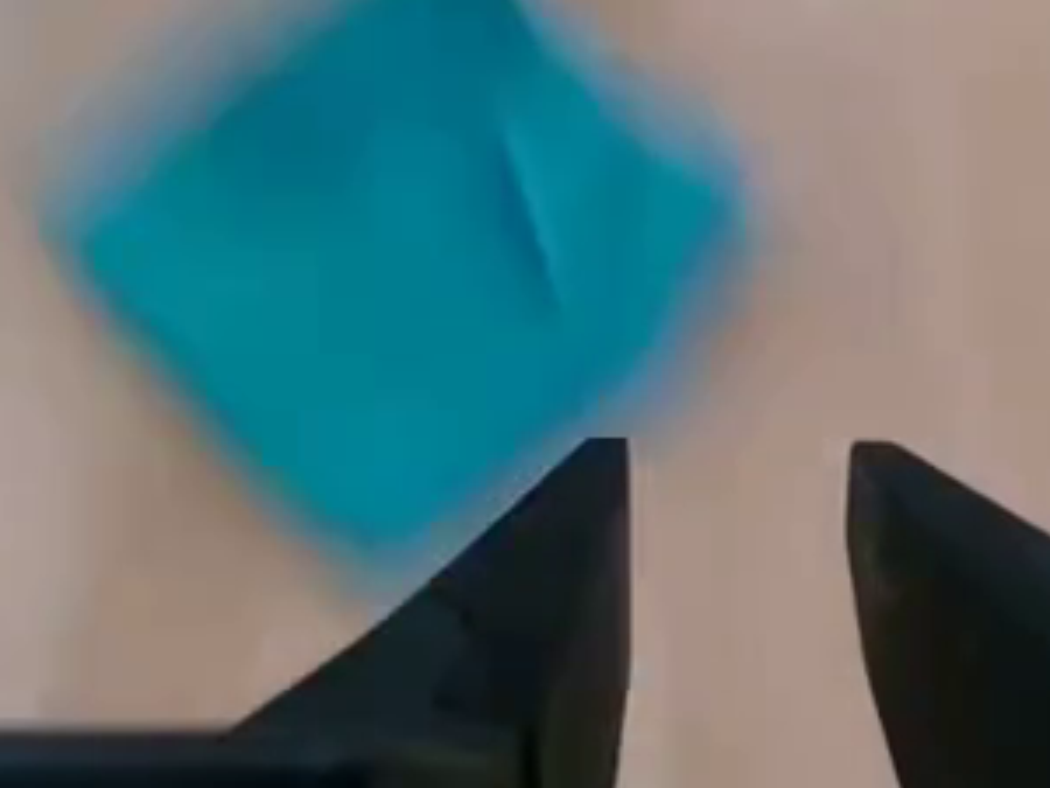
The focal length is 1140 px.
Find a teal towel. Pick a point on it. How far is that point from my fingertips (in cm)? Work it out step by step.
Where the fingertips would meet: pixel (764, 501), depth: about 10.9 cm
Teal towel: pixel (400, 253), depth: about 29.4 cm
Forward = object depth - fingertip depth = 29.4 - 10.9 = 18.5 cm
Right of the fingertips: about -7.6 cm
Down from the fingertips: about -3.2 cm
Distance = sqrt(forward^2 + right^2 + down^2) = sqrt(18.5^2 + (-7.6)^2 + (-3.2)^2) = 20.3 cm
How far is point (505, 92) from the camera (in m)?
0.31
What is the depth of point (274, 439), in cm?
27.3
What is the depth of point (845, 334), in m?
0.30
